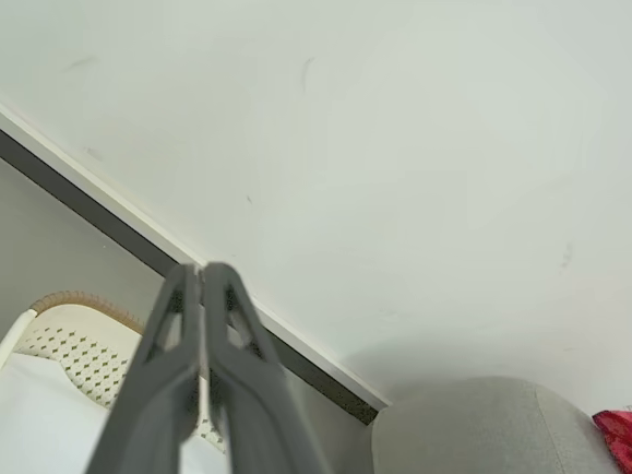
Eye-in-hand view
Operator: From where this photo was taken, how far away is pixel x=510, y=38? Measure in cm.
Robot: 61.9 cm
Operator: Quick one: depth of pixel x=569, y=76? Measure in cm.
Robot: 64.7 cm
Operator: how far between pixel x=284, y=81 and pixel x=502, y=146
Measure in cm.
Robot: 26.9 cm
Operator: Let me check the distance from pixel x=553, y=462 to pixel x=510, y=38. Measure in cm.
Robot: 46.0 cm
